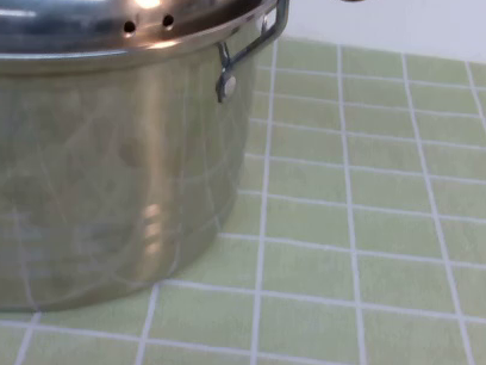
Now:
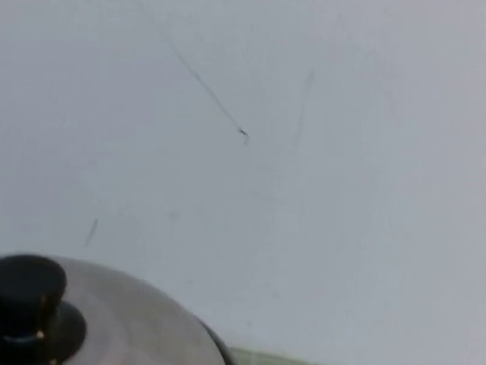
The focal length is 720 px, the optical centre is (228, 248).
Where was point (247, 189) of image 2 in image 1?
out of view
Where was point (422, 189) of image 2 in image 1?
out of view
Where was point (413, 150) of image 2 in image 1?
out of view
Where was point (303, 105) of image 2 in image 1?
out of view
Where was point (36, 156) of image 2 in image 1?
out of view
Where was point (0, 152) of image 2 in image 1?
out of view
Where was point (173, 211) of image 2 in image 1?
out of view
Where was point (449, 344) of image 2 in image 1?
out of view
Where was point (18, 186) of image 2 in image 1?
out of view
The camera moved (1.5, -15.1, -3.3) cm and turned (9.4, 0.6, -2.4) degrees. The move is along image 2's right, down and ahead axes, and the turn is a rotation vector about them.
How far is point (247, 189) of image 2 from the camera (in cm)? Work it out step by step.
Same point in image 1: out of view, so can't triangulate
Depth by eye ≈ 50.7 cm
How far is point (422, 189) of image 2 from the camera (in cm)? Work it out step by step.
Same point in image 1: out of view, so can't triangulate
Depth by eye ≈ 48.8 cm
